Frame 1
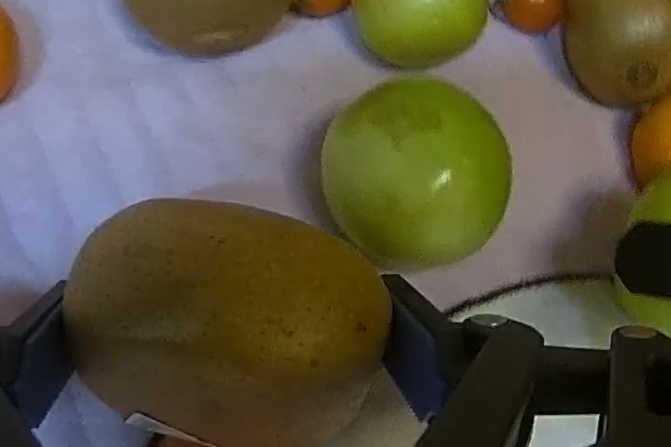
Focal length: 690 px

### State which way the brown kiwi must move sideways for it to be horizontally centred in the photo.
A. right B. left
A

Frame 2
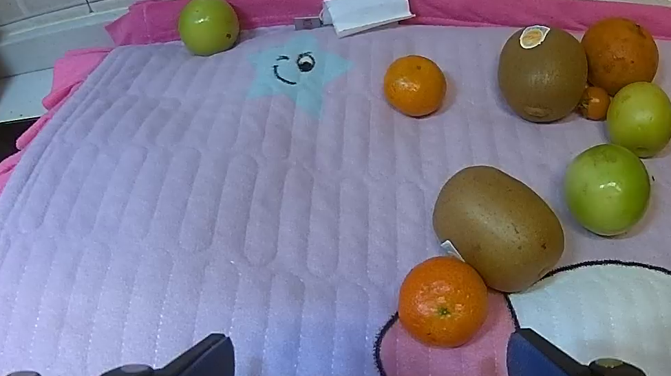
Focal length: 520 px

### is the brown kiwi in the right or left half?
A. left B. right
B

